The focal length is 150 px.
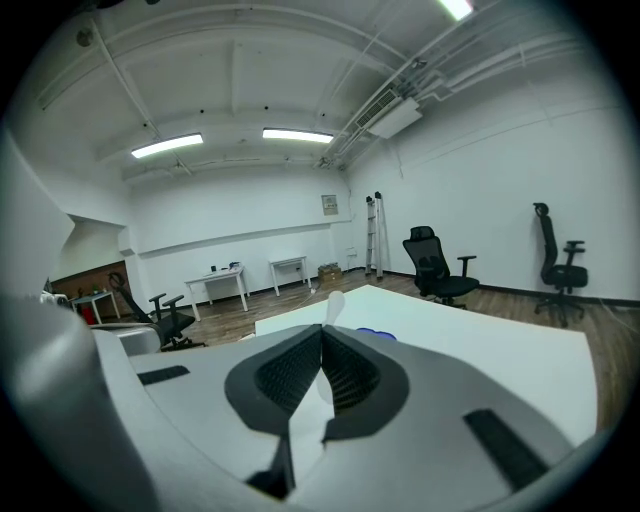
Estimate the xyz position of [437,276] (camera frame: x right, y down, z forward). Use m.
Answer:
(1.336, 0.271, 1.505)

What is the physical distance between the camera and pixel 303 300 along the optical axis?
2580 mm

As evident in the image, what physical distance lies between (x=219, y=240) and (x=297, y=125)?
279.4 centimetres

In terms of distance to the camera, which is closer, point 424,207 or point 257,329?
point 257,329

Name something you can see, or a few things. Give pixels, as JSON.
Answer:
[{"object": "blue lid", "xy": [377, 333]}, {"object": "thin white wipe", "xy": [334, 302]}]

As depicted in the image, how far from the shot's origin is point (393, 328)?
389 millimetres

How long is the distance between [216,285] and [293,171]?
3.177 meters

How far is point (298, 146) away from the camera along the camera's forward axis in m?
2.888

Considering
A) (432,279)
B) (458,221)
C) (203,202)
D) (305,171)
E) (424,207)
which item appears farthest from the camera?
(305,171)

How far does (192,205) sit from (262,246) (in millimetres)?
1830

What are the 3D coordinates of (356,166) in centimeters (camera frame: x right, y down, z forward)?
(84.9, -217.9, 344.7)

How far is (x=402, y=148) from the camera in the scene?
7.396 feet

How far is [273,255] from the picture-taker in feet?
11.017

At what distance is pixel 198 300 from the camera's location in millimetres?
2729

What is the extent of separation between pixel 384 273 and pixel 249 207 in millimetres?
3364

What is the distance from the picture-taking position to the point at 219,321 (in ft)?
6.688

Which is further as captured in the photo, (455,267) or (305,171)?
(305,171)

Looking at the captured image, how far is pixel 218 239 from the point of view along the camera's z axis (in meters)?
2.895
